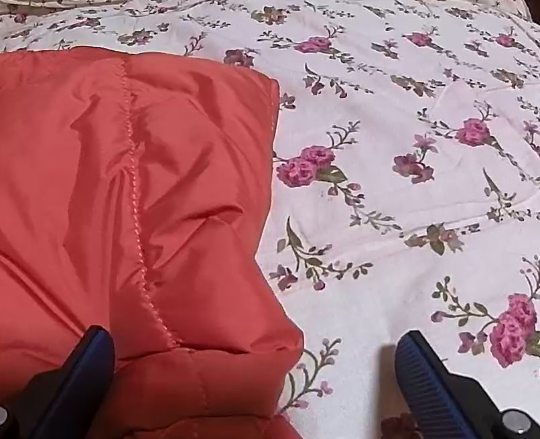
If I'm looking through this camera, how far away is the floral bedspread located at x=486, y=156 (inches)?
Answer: 7.3
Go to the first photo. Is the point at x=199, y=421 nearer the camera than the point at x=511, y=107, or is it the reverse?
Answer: point at x=199, y=421
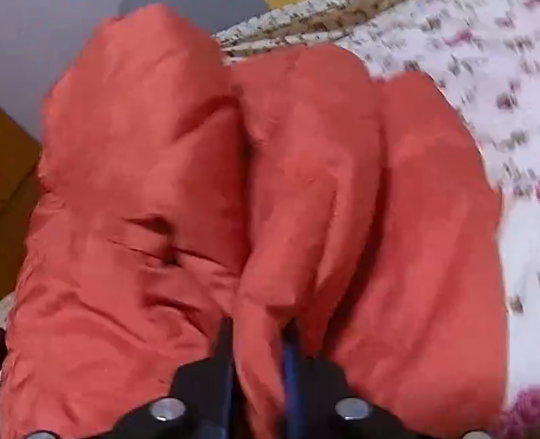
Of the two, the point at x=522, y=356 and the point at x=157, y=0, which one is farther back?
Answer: point at x=157, y=0
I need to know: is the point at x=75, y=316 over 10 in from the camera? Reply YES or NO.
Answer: NO
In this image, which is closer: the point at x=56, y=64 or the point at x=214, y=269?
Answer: point at x=214, y=269
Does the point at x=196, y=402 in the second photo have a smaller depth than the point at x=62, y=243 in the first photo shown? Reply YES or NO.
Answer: YES
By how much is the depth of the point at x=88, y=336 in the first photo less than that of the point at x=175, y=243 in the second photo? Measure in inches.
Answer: 2.0
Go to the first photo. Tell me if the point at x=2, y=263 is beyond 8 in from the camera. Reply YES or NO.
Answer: NO
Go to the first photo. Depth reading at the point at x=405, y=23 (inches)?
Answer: 11.5
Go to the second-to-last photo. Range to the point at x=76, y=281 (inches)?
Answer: 4.3
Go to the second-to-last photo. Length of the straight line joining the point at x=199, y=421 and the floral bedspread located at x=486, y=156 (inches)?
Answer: 7.0
